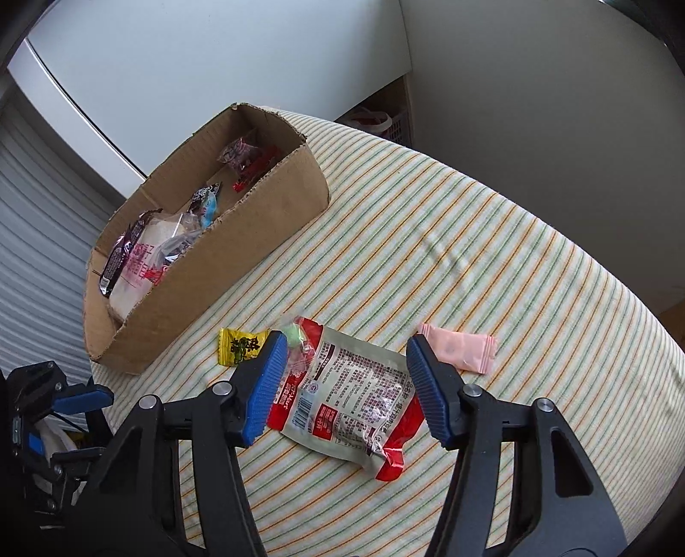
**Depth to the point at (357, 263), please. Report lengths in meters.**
That's 0.178 m.

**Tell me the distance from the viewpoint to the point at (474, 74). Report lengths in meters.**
The depth is 0.403 m.

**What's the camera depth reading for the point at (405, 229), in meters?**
Maybe 0.180 m.

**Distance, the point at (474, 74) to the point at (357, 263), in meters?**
Roughly 0.553 m in a straight line.

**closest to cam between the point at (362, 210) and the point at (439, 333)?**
The point at (439, 333), by the look of it.

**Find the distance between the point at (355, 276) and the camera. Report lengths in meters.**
Depth: 0.176 m.

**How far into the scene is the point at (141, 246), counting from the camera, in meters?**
Approximately 0.194 m.

